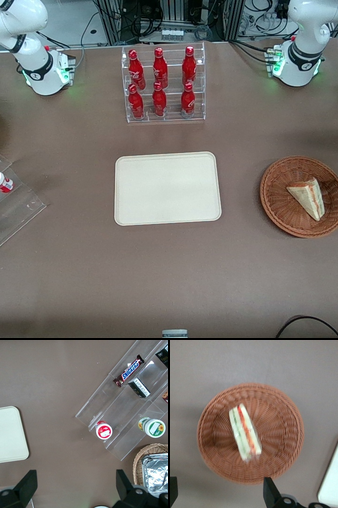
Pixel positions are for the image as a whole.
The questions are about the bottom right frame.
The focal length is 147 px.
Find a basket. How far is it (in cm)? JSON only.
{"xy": [280, 453], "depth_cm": 44.6}
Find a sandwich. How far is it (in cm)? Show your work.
Location: (245, 433)
Opposite edges: (234, 436), (254, 429)
Apparent size = sqrt((254 - 234)^2 + (436 - 429)^2) = 21 px
Real size ≈ 5.4 cm
Distance = focal length * real size / apparent size = 147 * 5.4 / 21 = 37.8 cm
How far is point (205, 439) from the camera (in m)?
0.43
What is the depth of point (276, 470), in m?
0.43
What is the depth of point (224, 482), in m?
0.50
